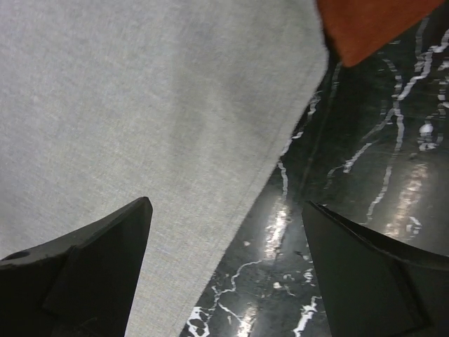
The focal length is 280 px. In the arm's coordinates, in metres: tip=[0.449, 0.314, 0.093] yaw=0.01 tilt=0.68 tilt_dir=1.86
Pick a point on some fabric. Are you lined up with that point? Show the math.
Fabric: pixel (172, 102)
Going straight down, the gripper lands at: (246, 173)
Offset right in the picture: about -0.061 m
Offset up in the picture: about 0.059 m
Picture right, in the arm's axes = (cos(yaw), sin(yaw)) = (cos(0.01), sin(0.01)) = (1.000, 0.010)
Picture up, in the arm's axes = (-sin(yaw), cos(yaw)) = (-0.010, 1.000)
Move = offset right * picture right + offset up * picture up = -0.061 * (1.000, 0.010) + 0.059 * (-0.010, 1.000) = (-0.062, 0.058) m
Goal = tip + move = (0.449, 0.314) + (-0.062, 0.058) = (0.387, 0.372) m
Length of the move = sqrt((-0.062)^2 + 0.058^2) = 0.085 m
Lined up (within 0.02 m)? 0.085 >= 0.02, so no
